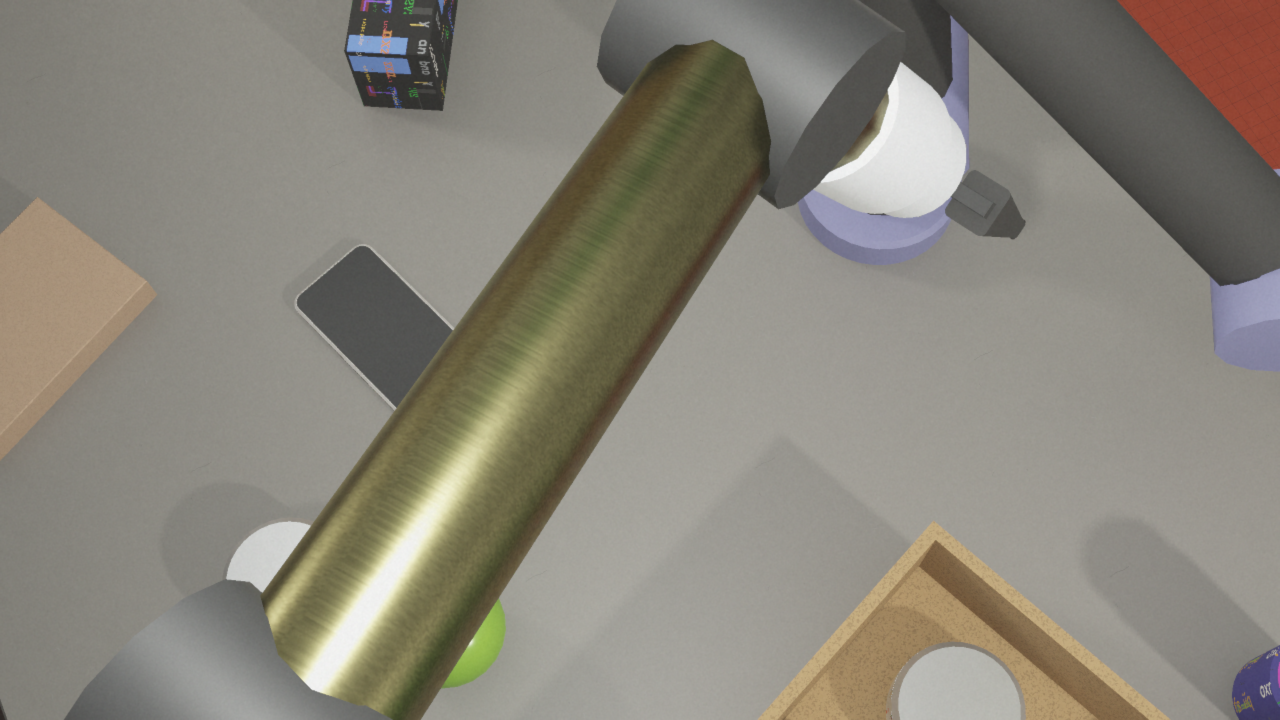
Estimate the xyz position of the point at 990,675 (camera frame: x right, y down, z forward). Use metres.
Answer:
(0.223, 0.201, 1.004)

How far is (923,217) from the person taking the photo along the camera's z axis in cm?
112.3

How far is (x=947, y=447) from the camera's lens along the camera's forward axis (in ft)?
3.603

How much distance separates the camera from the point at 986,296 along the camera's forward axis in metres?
1.138

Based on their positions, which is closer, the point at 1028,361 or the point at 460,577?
the point at 460,577

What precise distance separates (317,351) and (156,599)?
204 millimetres

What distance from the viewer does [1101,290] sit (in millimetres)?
1138

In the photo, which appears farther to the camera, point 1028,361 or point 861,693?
point 1028,361

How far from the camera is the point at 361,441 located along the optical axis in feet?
3.632

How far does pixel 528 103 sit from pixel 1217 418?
551mm

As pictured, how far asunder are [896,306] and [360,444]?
15.51 inches

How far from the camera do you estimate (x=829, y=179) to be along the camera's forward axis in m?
0.650

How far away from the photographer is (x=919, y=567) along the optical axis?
1.065m

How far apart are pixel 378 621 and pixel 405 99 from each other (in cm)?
79.8

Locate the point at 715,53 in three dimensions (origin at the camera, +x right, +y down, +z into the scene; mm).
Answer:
(26, -107, 552)

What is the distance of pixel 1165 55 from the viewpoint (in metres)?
0.872

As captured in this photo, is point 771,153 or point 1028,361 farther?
point 1028,361
